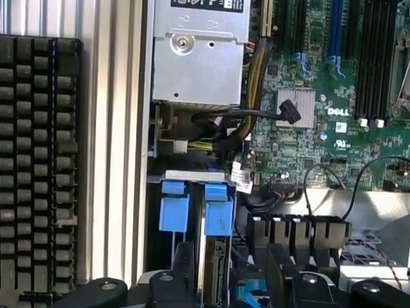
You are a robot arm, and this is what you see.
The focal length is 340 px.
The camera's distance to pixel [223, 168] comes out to 34.6cm.
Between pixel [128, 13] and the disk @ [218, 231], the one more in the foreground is the disk @ [218, 231].
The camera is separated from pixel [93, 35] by 39.0cm.
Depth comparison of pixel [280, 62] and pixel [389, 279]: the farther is pixel [280, 62].
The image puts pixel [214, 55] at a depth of 23.6cm.
